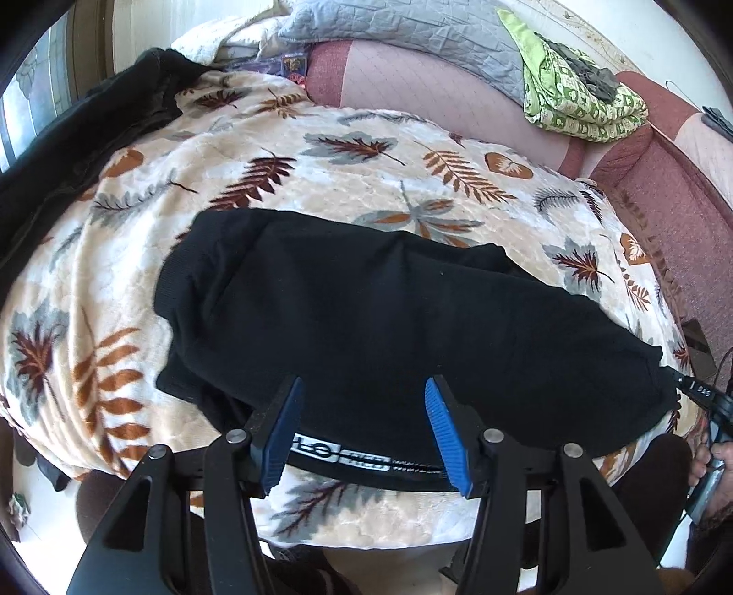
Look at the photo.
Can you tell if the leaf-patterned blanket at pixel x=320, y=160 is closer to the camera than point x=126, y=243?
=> no
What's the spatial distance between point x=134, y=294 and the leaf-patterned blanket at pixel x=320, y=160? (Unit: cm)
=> approximately 27.1 cm
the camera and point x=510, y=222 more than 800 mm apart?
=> no
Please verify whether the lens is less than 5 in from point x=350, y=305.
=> no
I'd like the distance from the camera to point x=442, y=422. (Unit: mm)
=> approximately 91 mm
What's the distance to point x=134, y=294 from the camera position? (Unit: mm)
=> approximately 168 mm
